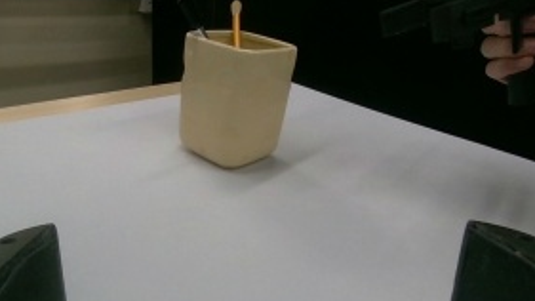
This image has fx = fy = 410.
Give me the depth of the cream square cup. I need it in mm. Answer in a sentence.
The estimated depth of the cream square cup from the camera is 346 mm.
Planning a pinch grasp on the cream square cup: how wide is it (mm)? Answer in a sentence.
The cream square cup measures 98 mm across.
